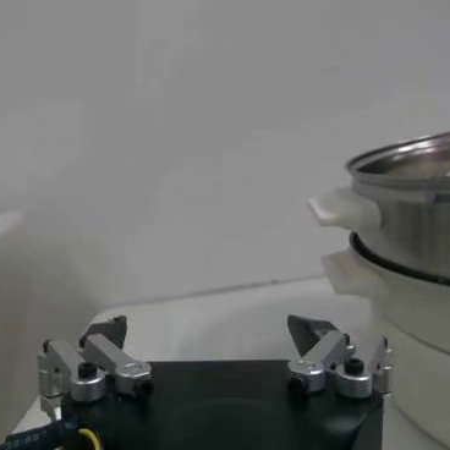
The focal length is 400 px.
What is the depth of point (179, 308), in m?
0.66
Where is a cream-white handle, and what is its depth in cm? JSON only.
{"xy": [345, 209], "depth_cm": 31.7}
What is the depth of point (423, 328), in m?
0.29
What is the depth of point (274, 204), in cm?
65.8
